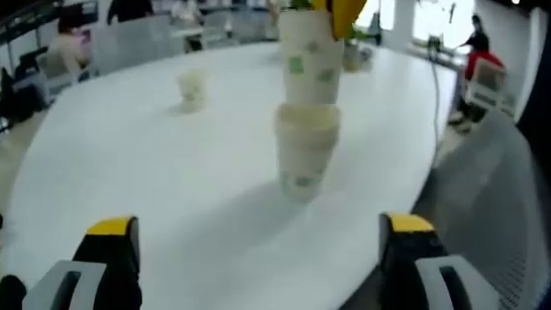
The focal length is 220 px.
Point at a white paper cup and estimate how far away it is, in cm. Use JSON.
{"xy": [306, 127], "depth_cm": 19.9}
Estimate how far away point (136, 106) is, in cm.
51.7
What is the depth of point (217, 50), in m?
1.186
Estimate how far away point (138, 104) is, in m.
0.527
